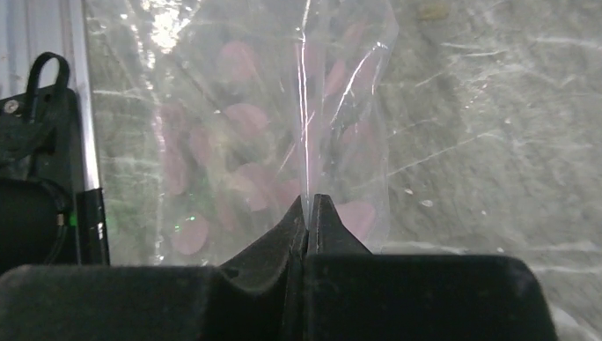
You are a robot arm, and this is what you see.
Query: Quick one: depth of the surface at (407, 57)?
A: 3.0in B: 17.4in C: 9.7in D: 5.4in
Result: C
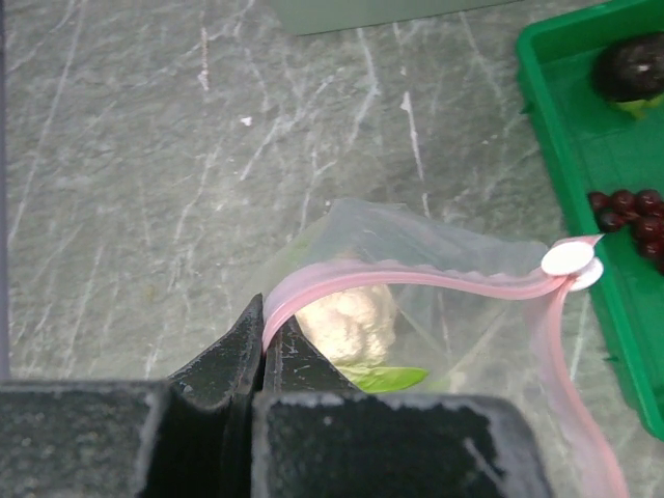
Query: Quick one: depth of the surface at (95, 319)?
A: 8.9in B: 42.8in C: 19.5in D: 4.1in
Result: C
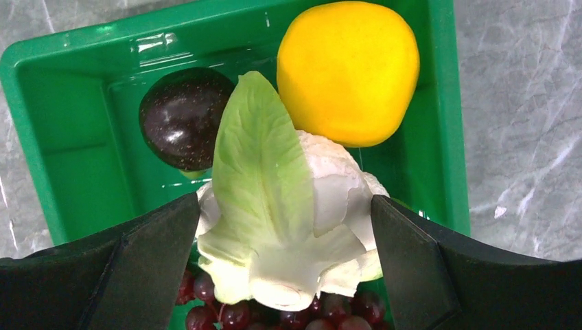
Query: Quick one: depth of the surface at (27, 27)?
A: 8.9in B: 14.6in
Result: A
